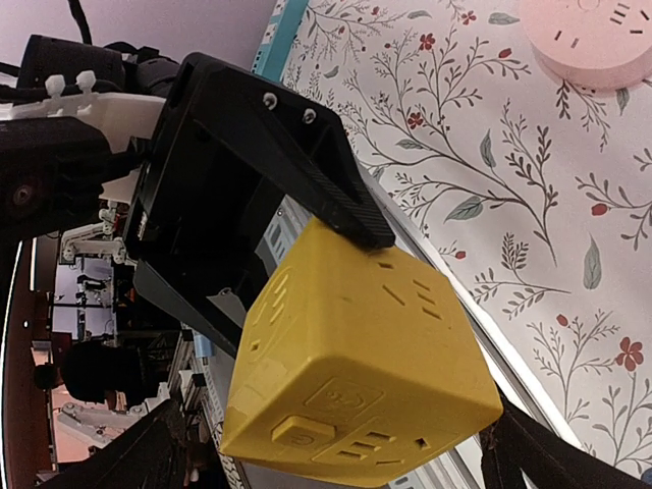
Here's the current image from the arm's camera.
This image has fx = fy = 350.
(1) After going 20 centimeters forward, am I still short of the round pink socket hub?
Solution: no
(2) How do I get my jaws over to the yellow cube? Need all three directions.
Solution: 0.6 centimeters right, 3.5 centimeters up, 1.5 centimeters back
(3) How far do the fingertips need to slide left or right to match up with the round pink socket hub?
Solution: 15.1 centimeters right
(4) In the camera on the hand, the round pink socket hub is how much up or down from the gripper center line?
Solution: 13.4 centimeters up
